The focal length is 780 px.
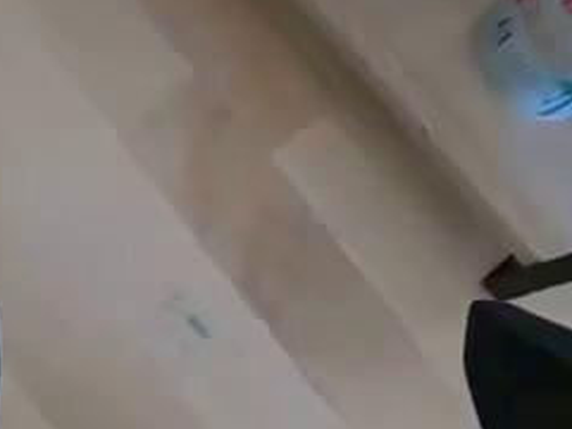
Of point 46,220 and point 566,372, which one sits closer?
point 566,372

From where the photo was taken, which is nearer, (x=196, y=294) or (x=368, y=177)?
(x=196, y=294)

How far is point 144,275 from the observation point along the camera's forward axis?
31.1 centimetres

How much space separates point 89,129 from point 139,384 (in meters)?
0.109

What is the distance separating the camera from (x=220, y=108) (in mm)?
341

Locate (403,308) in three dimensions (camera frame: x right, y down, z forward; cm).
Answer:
(4.8, 4.0, 34.0)

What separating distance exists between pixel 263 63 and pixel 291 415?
0.155 m

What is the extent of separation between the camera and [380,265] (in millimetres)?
342

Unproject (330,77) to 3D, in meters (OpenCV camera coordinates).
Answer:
(0.018, -0.062, 0.360)

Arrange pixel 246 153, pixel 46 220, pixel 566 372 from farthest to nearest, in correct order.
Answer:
pixel 246 153
pixel 46 220
pixel 566 372

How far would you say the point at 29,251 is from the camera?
11.80 inches

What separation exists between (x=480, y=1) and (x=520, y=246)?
0.104 m

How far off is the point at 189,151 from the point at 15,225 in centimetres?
8.1

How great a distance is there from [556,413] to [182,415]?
0.228m

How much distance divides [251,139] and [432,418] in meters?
0.139

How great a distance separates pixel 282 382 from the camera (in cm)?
31.6

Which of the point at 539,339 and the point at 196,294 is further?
the point at 196,294

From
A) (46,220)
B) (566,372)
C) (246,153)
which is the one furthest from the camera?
(246,153)

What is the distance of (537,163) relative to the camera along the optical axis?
323mm

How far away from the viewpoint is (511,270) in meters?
0.339

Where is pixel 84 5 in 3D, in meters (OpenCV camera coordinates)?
(-0.091, -0.094, 0.336)

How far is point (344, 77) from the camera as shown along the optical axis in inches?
14.25

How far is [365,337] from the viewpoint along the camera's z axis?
0.331 meters
